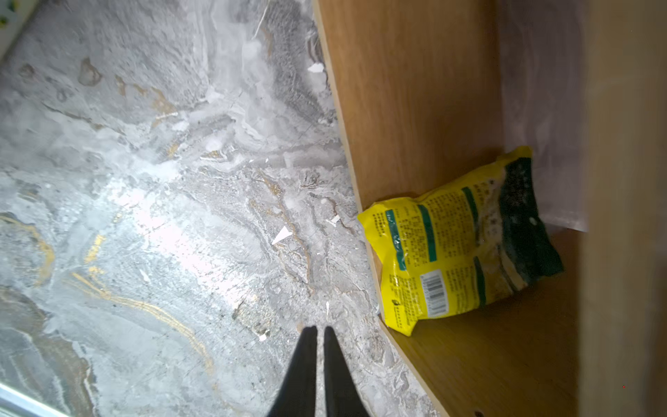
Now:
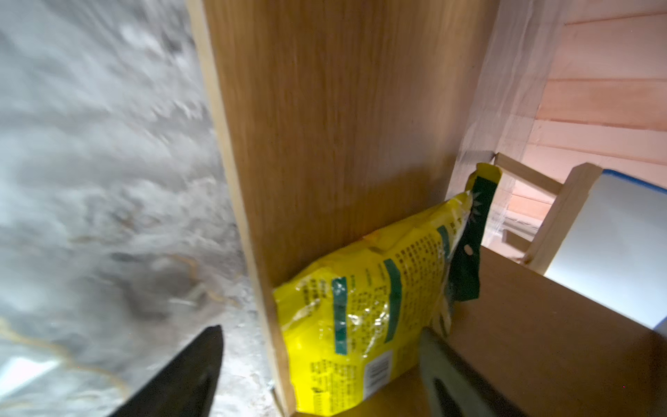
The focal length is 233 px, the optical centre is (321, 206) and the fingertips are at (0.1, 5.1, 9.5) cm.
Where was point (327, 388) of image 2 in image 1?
[401, 301]
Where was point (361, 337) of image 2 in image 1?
[411, 254]
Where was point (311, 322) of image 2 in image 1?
[382, 241]
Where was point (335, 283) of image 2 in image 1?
[387, 213]
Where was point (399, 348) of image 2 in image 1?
[447, 271]
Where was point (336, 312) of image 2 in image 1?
[393, 234]
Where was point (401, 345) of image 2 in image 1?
[447, 268]
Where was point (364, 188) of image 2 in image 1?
[417, 164]
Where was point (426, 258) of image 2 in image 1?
[450, 204]
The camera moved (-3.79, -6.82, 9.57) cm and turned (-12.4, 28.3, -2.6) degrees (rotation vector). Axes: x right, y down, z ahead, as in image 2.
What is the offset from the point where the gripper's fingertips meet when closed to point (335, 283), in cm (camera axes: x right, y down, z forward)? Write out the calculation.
Same point in image 1: (387, 213)
Lens distortion: small
Corrected for the turn = (387, 213) rotated by (12.4, -28.3, 2.6) degrees = (270, 162)
Parallax in y = 162 - 283 = -121 px
Pixels from centre = 162 - 206 = -44 px
Depth = (focal length * move down - pixels from centre * move ahead) / parallax = (233 * (-6.82) - (-44) * 9.57) / (-121) = (-1589.06 - (-421.08)) / (-121) = -1167.98 / (-121) = 9.7 cm
Right of the camera ≈ 0.6 cm
Down from the camera ≈ 3.0 cm
From the fingertips = (right, down, depth) - fingertips = (0.6, 3.0, 9.7) - (0.1, 5.1, 9.5) = (0.5, -2.1, 0.2) cm
Between the fingers? maybe
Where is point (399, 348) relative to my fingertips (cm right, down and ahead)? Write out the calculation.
Same point in image 1: (447, 271)
Lens distortion: small
Corrected for the turn = (447, 271) rotated by (12.4, -28.3, 2.6) degrees = (318, 216)
Parallax in y = 216 - 348 = -132 px
Pixels from centre = 216 - 206 = 10 px
Depth = (focal length * move down - pixels from centre * move ahead) / parallax = (233 * (-6.82) - 10 * 9.57) / (-132) = (-1589.06 - 95.7) / (-132) = -1684.76 / (-132) = 12.8 cm
Right of the camera ≈ 4.3 cm
Down from the camera ≈ 7.3 cm
From the fingertips = (right, down, depth) - fingertips = (4.3, 7.3, 12.8) - (0.1, 5.1, 9.5) = (4.2, 2.2, 3.3) cm
Between the fingers? no
